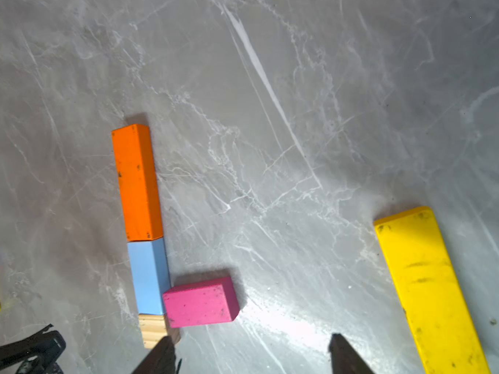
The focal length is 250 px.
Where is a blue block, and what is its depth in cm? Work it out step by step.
Location: (147, 261)
Opposite edges: (145, 241), (156, 314)
Size in pixels = √((156 − 145)² + (314 − 241)²) = 74 px
True size ≈ 6.0 cm
Depth = focal length × true size ÷ size in pixels = 250 × 6.0 ÷ 74 = 20.3 cm
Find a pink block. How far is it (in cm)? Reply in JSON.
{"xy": [198, 303], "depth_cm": 19.3}
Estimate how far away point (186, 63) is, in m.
0.19
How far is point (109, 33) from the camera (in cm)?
21.3
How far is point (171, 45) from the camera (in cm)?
19.2
